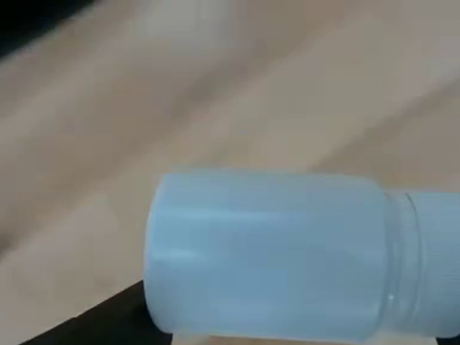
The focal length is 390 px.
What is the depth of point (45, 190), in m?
0.173
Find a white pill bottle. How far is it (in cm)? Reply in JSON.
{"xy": [317, 257], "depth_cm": 8.0}
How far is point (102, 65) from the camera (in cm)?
15.7
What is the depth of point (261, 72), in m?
0.155
